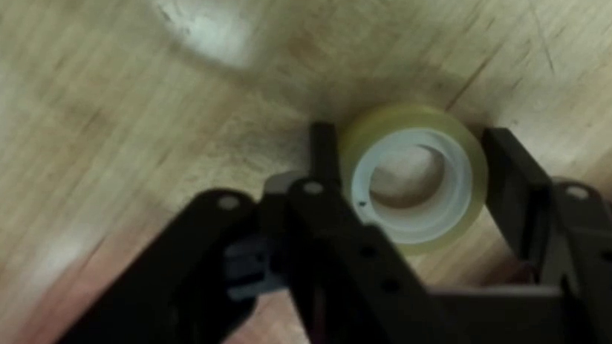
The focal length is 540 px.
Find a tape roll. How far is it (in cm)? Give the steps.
Position in the image: (422, 226)
Edge pixels: (364, 114), (463, 232)
Span in pixels = √((463 − 364)² + (232 − 114)²) = 154 px
True span ≈ 4.7 cm
Distance from the camera = focal length × true span / span in pixels = 540 × 4.7 / 154 = 16.5 cm
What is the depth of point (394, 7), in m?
0.152
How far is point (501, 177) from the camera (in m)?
0.152
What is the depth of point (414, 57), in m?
0.157
